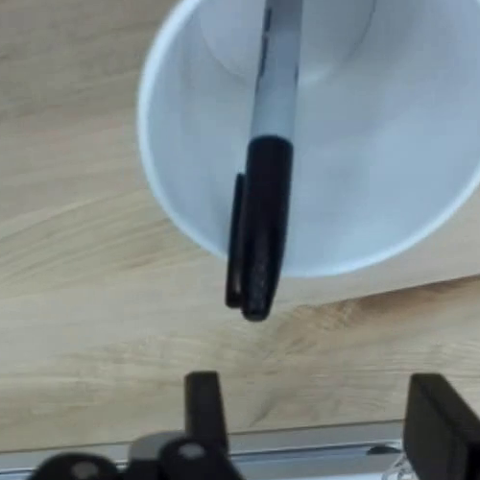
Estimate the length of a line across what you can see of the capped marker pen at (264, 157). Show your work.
Real size ≈ 1.0 cm
Endpoints: (245, 156), (293, 160)
Apparent size = √((293 - 245)² + (160 - 156)²) = 48 px
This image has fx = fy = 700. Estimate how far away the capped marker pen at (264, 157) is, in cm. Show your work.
Distance from the camera = focal length · real size / apparent size = 700 · 1.0 / 48 = 14.6 cm
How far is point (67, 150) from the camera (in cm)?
29.0
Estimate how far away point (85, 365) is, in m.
0.374
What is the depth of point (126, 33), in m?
0.258
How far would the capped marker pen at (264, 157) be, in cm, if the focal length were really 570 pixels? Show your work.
Distance from the camera = focal length · real size / apparent size = 570 · 1.0 / 48 = 11.9 cm
